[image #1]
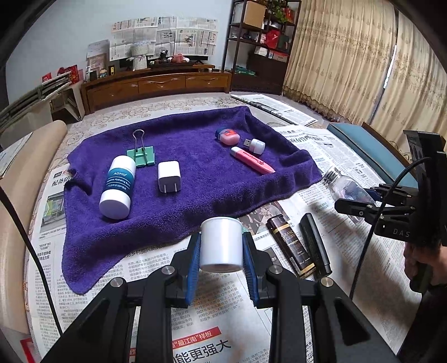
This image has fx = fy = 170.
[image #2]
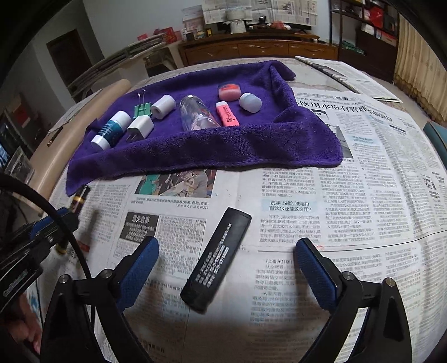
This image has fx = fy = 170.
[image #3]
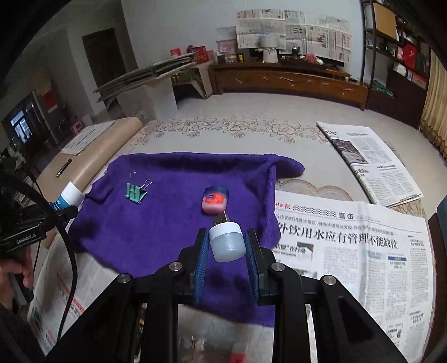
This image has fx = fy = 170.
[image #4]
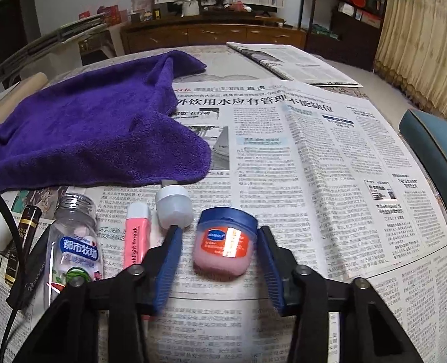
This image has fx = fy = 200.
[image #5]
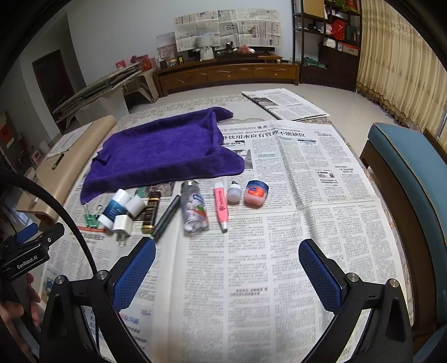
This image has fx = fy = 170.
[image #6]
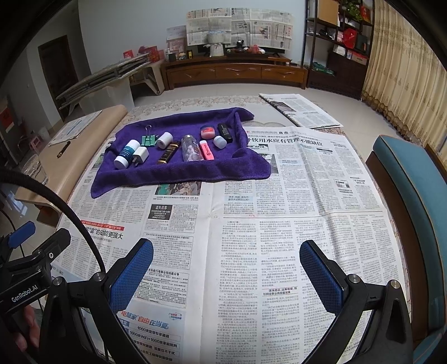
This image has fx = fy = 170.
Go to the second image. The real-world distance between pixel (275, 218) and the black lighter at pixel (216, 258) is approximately 5.5 centimetres.
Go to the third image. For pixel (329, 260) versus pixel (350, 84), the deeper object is pixel (350, 84).
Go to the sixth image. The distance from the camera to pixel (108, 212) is 28.3 centimetres.
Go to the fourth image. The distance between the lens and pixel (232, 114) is 21.5 centimetres.
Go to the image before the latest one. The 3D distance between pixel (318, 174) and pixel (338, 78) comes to 254.6 centimetres.
